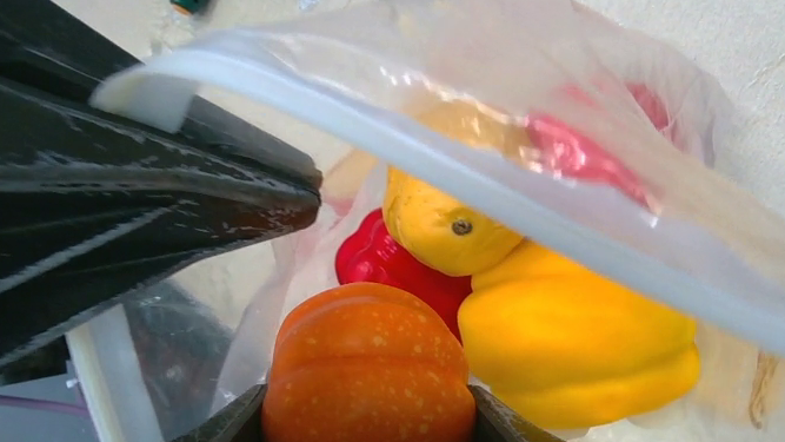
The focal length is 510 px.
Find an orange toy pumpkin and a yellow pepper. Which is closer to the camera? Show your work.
Orange toy pumpkin: at (370, 417), depth ≈ 10.5 cm
Yellow pepper: at (571, 347), depth ≈ 17.7 cm
Comparison: 10.5 < 17.7
Closer: orange toy pumpkin
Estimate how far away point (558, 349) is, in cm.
17.8
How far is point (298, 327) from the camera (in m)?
0.125
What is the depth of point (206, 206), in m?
0.097
